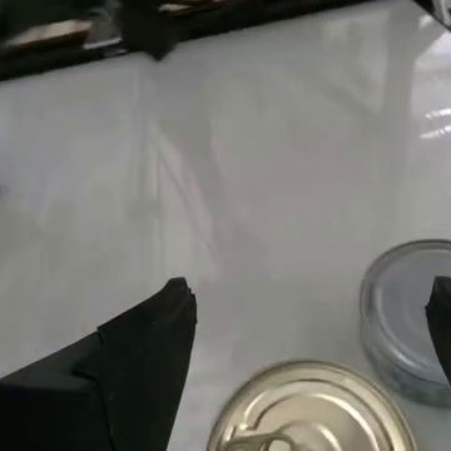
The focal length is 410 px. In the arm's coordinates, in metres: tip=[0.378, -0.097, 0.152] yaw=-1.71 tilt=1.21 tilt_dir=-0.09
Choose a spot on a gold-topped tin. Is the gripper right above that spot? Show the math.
Gold-topped tin: at (307, 407)
Going straight down, the gripper lands at: (326, 434)
Offset right in the image ≈ -0.007 m
Offset up in the image ≈ 0.011 m
Image right, in the arm's axes = (cos(yaw), sin(yaw)) = (cos(-1.71), sin(-1.71)) = (-0.139, -0.990)
Image up, in the arm's axes = (-sin(yaw), cos(yaw)) = (0.990, -0.139)
Move = offset right × image right + offset up × image up = -0.007 × (-0.139, -0.990) + 0.011 × (0.990, -0.139) = (0.012, 0.005) m
Target = tip + move = (0.378, -0.097) + (0.012, 0.005) = (0.390, -0.092) m
Length of the move = √(0.012² + 0.005²) = 0.013 m
Lined up (within 0.02 m)? 0.013 < 0.02, so yes
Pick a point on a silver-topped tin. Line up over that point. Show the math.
Silver-topped tin: at (405, 293)
Going straight down, the gripper lands at: (326, 434)
Offset right in the image ≈ 0.049 m
Offset up in the image ≈ 0.070 m
Image right, in the arm's axes = (cos(yaw), sin(yaw)) = (cos(-1.71), sin(-1.71)) = (-0.139, -0.990)
Image up, in the arm's axes = (-sin(yaw), cos(yaw)) = (0.990, -0.139)
Move = offset right × image right + offset up × image up = 0.049 × (-0.139, -0.990) + 0.070 × (0.990, -0.139) = (0.062, -0.058) m
Target = tip + move = (0.378, -0.097) + (0.062, -0.058) = (0.440, -0.155) m
Length of the move = √(0.062² + (-0.058)²) = 0.085 m
Already lined up (within 0.02 m)? 0.085 ≥ 0.02, so no
